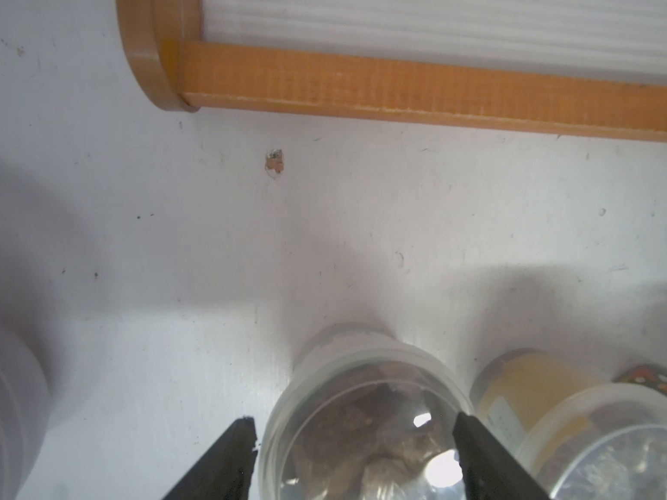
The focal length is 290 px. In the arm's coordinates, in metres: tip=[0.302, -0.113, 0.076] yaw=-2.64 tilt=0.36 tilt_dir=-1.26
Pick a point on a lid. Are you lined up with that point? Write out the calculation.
Lid: pixel (618, 445)
Going straight down, the gripper lands at: (333, 347)
Gap right in the image ≈ 0.104 m
Gap up in the image ≈ -0.016 m
Image right, in the arm's axes = (cos(yaw), sin(yaw)) = (cos(-2.64), sin(-2.64)) = (-0.877, -0.481)
Image up, in the arm's axes = (-sin(yaw), cos(yaw)) = (0.481, -0.877)
Move = gap right · image right + gap up · image up = 0.104 · (-0.877, -0.481) + (-0.016) · (0.481, -0.877) = (-0.099, -0.036) m
New position = tip + move = (0.302, -0.113) + (-0.099, -0.036) = (0.203, -0.149) m
Length of the move = √((-0.099)² + (-0.036)²) = 0.105 m
Lined up (within 0.02 m)? 0.105 ≥ 0.02, so no
